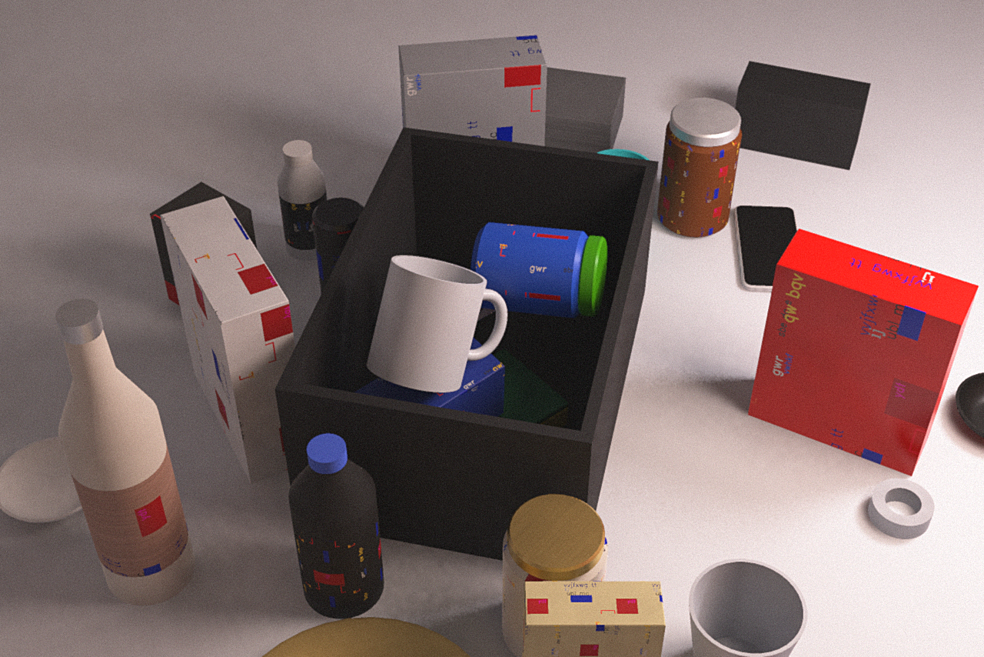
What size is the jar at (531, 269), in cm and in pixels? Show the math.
Physical size ≈ 12.0 cm
Endpoints: (471, 263), (605, 277)
Size in the image = √((605 - 471)² + (277 - 263)²) = 135 px
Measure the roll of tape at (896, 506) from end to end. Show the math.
Physical size ≈ 5.3 cm
Endpoints: (871, 498), (931, 518)
Size in the image = √((931 - 871)² + (518 - 498)²) = 63 px
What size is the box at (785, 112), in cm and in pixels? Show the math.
Physical size ≈ 14.6 cm
Endpoints: (736, 102), (860, 127)
Size in the image = √((860 - 736)² + (127 - 102)²) = 126 px
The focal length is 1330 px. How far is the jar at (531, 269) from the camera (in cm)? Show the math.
Depth = focal length · physical size / size in the image = 1330 · 12.0 / 135 = 118.2 cm
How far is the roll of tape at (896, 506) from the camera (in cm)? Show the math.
Depth = focal length · physical size / size in the image = 1330 · 5.3 / 63 = 111.9 cm
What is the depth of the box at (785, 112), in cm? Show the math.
Depth = focal length · physical size / size in the image = 1330 · 14.6 / 126 = 154.1 cm
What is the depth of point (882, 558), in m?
1.158
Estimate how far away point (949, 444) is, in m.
1.256
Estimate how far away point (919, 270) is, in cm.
114.5
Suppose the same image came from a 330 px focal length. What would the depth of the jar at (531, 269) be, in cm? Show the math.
Depth = focal length · physical size / size in the image = 330 · 12.0 / 135 = 29.3 cm
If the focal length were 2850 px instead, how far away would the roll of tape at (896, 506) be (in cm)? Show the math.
Depth = focal length · physical size / size in the image = 2850 · 5.3 / 63 = 239.8 cm
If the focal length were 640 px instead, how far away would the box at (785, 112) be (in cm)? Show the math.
Depth = focal length · physical size / size in the image = 640 · 14.6 / 126 = 74.2 cm
